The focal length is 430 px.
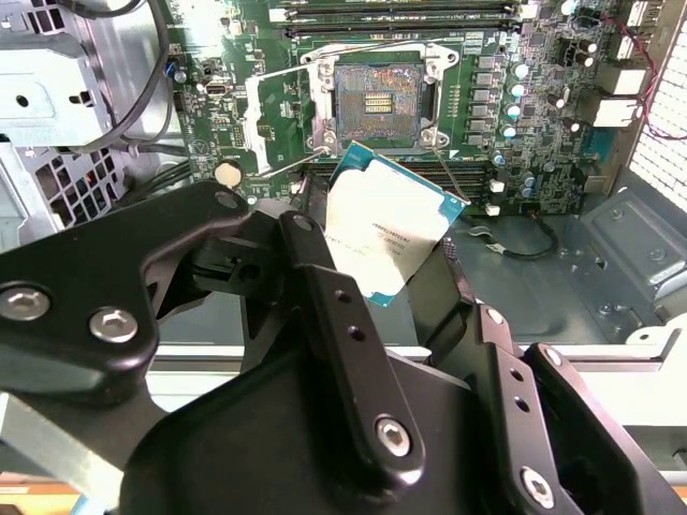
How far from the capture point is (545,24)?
0.262m

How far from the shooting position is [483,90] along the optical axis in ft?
0.918

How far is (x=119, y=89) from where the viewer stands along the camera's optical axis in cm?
30.7

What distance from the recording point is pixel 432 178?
32.2cm

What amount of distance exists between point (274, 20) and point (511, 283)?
22.0 centimetres

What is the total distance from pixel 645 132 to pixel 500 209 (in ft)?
0.352

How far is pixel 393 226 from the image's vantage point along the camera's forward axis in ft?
0.486

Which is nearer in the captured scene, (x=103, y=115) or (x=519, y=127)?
(x=103, y=115)

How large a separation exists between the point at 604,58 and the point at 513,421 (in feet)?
0.927

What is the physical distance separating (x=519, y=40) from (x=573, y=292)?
0.537 feet

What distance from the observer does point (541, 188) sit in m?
0.326

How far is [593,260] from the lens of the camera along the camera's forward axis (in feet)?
0.878

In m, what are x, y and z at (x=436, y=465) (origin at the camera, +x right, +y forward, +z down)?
(0.015, 0.069, 0.034)

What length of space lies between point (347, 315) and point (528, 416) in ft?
0.131

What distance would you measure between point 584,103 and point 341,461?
11.95 inches

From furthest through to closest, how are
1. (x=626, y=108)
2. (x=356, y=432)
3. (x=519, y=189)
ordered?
(x=519, y=189), (x=626, y=108), (x=356, y=432)

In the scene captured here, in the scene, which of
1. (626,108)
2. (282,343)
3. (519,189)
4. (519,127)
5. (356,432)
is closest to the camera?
(356,432)

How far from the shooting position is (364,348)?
0.253ft

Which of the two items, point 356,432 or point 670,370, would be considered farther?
point 670,370

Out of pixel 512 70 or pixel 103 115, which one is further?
pixel 512 70

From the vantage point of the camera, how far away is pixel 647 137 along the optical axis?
0.845ft

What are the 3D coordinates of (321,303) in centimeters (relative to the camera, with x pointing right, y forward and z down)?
(-0.4, 8.3, 0.9)

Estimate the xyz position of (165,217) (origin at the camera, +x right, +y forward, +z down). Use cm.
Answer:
(-3.8, 9.1, -0.8)
